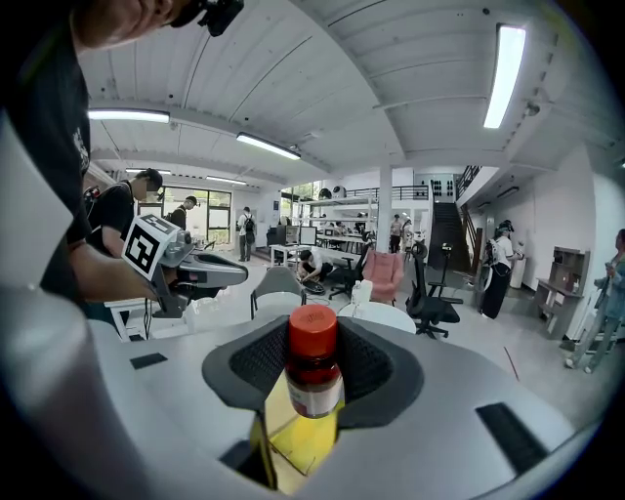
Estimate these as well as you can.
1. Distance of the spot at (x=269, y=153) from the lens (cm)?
About 301 centimetres.
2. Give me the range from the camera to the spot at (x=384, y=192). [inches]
About 112 inches.
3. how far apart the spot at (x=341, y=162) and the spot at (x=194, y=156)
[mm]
About 3730 millimetres.
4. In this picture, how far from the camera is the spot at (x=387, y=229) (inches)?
About 113 inches.
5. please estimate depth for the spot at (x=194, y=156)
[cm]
About 277 centimetres.
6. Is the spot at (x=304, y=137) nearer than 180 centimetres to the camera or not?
No.
